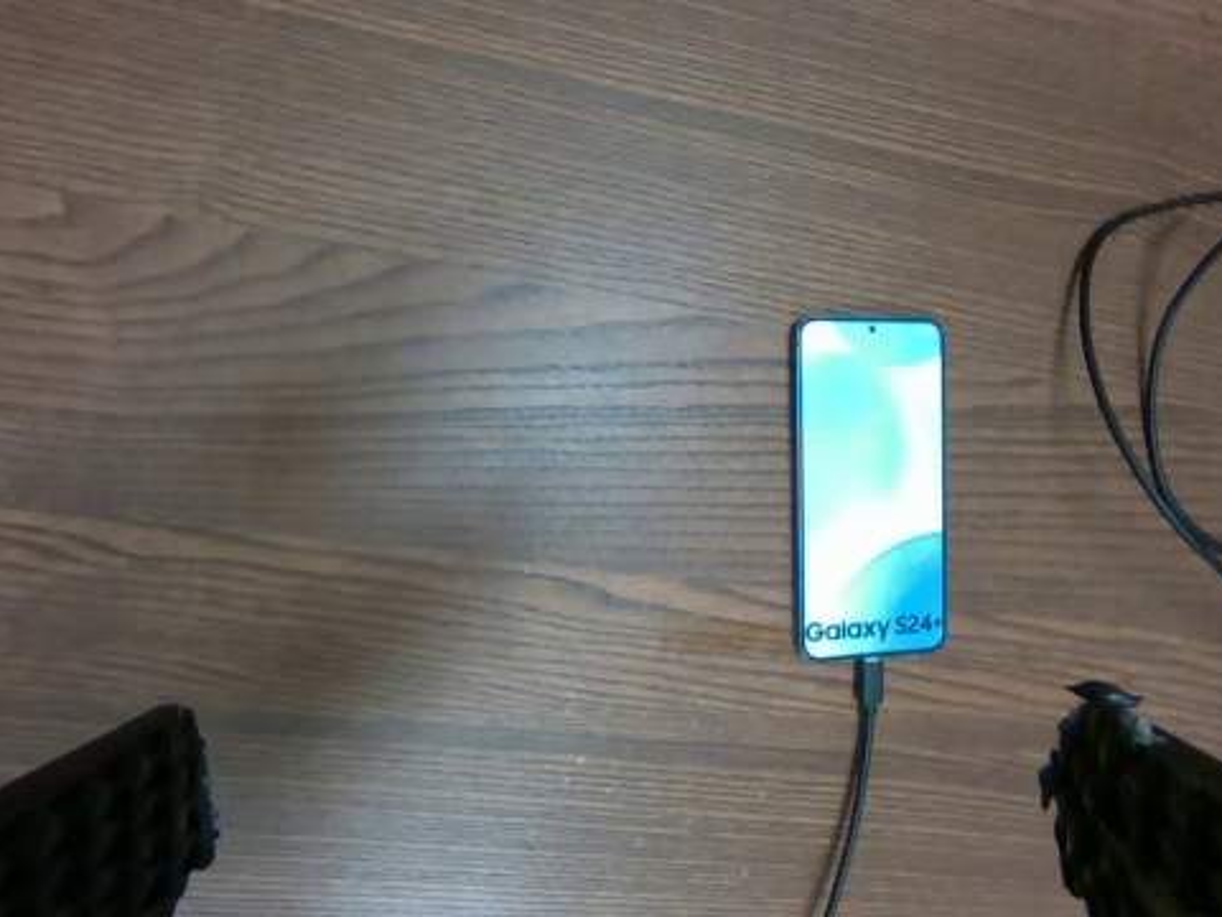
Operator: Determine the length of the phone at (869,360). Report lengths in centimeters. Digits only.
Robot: 15.7
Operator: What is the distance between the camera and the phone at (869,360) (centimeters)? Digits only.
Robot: 38.3
